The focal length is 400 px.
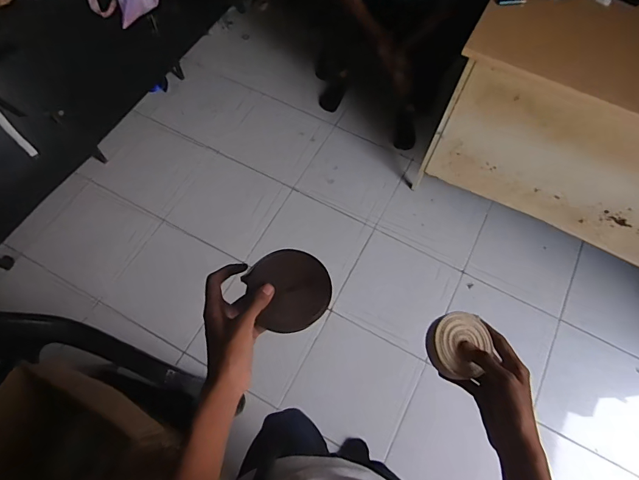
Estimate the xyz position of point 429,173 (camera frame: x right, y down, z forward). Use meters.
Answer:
(0.437, -0.261, 1.598)

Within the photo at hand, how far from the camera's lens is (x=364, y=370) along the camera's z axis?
147.3 cm

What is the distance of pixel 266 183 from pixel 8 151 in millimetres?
921

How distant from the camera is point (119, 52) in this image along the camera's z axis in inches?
60.92

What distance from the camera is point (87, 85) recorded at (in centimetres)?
149.4

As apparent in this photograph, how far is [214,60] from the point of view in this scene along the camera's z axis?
200.4 cm

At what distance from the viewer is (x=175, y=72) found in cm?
191.8

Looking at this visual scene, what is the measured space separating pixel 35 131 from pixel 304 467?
1422 millimetres

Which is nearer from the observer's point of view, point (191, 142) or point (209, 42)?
point (191, 142)

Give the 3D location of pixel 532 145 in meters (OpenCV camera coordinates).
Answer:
(0.693, -0.308, 1.314)

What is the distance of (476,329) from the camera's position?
1.655ft

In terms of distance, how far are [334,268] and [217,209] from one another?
0.561 metres

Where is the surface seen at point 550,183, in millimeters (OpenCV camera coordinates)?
(799, -197, 1396)

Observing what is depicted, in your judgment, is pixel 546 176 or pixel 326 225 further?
pixel 326 225

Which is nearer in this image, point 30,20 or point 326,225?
point 30,20

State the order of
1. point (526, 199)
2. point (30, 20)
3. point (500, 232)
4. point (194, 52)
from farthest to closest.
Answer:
point (194, 52), point (500, 232), point (526, 199), point (30, 20)

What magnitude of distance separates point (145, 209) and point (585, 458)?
6.271 feet

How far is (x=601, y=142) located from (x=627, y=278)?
0.719 m

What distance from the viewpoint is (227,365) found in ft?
1.385

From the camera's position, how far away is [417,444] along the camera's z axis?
53.57 inches

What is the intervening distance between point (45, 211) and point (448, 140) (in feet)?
5.282

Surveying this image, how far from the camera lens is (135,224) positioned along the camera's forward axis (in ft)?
5.587

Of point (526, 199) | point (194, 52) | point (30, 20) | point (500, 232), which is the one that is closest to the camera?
point (30, 20)
